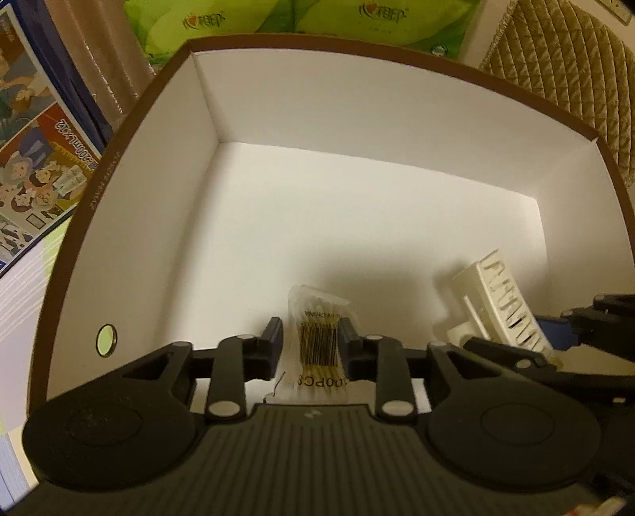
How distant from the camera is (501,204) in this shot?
0.25 meters

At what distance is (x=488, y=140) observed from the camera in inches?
8.11

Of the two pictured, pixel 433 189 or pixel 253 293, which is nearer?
pixel 253 293

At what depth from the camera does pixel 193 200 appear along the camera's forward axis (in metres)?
0.23

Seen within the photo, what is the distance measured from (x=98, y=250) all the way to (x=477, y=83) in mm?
259

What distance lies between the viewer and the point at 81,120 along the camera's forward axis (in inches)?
6.91

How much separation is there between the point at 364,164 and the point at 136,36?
0.24 m

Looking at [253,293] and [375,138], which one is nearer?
[253,293]

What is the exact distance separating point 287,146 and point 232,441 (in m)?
0.26

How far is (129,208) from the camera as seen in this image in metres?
0.15

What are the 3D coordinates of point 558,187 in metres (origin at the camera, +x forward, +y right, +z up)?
(0.213, 0.246, 0.065)

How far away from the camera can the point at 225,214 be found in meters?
0.24

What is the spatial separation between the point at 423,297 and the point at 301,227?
0.11 metres

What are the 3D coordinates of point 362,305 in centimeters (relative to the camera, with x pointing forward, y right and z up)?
(21.4, 3.7, -3.9)

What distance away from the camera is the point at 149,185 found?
0.539 ft

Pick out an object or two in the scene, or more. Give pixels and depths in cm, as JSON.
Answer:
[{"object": "white box", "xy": [167, 222], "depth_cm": 19.6}]

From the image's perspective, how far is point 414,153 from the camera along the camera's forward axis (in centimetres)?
24.5

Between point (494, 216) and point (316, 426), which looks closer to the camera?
point (316, 426)
